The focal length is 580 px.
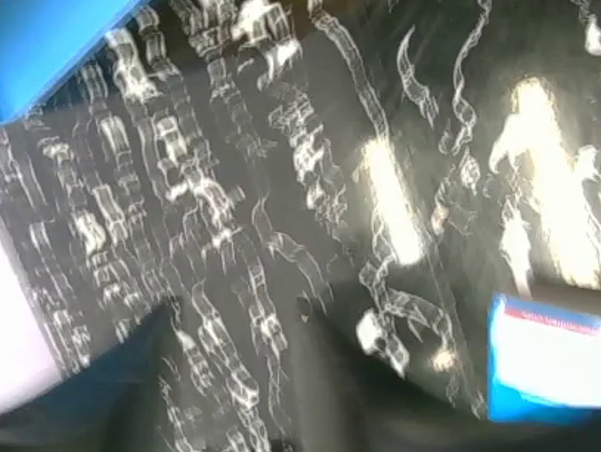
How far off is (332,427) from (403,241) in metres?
0.220

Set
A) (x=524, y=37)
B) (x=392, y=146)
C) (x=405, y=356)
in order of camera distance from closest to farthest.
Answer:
(x=524, y=37)
(x=392, y=146)
(x=405, y=356)

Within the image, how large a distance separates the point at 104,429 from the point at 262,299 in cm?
32.9

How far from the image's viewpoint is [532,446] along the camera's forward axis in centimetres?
3.6

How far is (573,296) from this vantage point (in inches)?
10.12

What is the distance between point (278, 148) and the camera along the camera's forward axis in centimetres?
33.4

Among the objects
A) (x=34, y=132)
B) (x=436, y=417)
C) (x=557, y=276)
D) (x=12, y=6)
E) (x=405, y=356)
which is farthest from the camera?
(x=34, y=132)

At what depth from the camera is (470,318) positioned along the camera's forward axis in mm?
294

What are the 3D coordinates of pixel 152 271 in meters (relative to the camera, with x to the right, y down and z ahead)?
(-0.125, 0.038, 0.478)

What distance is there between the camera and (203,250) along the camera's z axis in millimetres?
419

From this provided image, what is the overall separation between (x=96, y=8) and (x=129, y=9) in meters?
0.030

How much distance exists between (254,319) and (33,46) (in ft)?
0.922

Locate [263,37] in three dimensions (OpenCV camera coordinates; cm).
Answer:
(-2.0, -10.1, 31.1)

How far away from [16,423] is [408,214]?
9.63 inches

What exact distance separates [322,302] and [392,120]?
12.8cm

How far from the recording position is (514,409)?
0.886 feet

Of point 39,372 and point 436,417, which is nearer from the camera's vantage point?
point 436,417

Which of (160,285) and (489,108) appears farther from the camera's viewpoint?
(160,285)

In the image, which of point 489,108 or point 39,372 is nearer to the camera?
point 489,108

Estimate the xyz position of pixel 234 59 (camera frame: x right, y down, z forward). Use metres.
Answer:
(-0.038, -0.095, 0.331)

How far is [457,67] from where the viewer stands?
0.251m

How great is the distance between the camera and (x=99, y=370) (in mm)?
93

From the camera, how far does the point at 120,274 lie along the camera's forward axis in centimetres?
51.9
